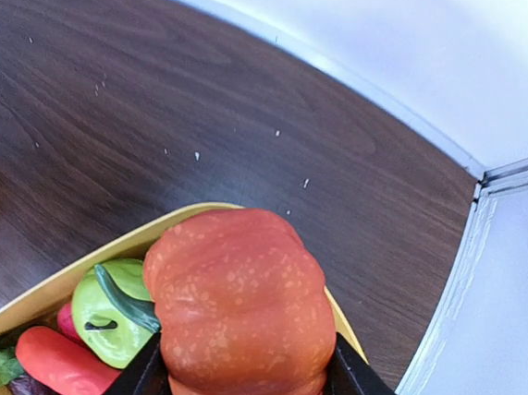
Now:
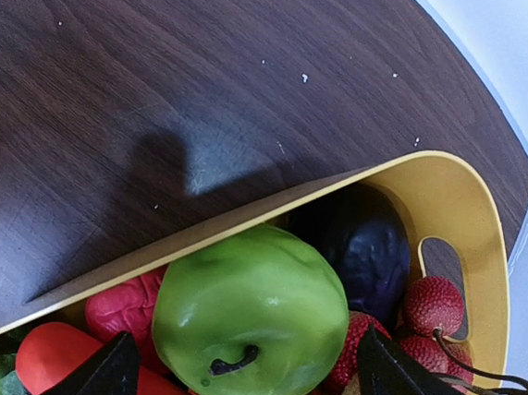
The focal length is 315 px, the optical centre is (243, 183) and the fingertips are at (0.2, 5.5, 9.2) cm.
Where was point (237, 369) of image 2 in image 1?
[100, 329]
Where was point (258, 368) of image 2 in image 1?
[117, 333]
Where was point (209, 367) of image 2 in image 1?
[84, 326]
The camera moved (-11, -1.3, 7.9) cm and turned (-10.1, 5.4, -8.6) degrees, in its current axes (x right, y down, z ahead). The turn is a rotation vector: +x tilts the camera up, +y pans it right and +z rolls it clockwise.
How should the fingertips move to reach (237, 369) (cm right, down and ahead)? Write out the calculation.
Same point in image 1: (100, 329)
Lens distortion: too large to triangulate
Depth ≈ 8.5 cm
Right of the camera ≈ -0.2 cm
Down from the camera ≈ 5.7 cm
From the fingertips = (right, down, depth) − fingertips = (-0.2, 5.7, 8.5) − (0.2, 5.5, 9.2) = (-0.4, 0.2, -0.7) cm
Between the fingers? yes
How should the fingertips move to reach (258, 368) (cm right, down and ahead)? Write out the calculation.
Same point in image 1: (117, 333)
Lens distortion: too large to triangulate
Depth ≈ 9.3 cm
Right of the camera ≈ 0.5 cm
Down from the camera ≈ 6.2 cm
From the fingertips = (right, down, depth) − fingertips = (0.5, 6.2, 9.3) − (0.2, 5.5, 9.2) = (0.3, 0.7, 0.1) cm
Between the fingers? yes
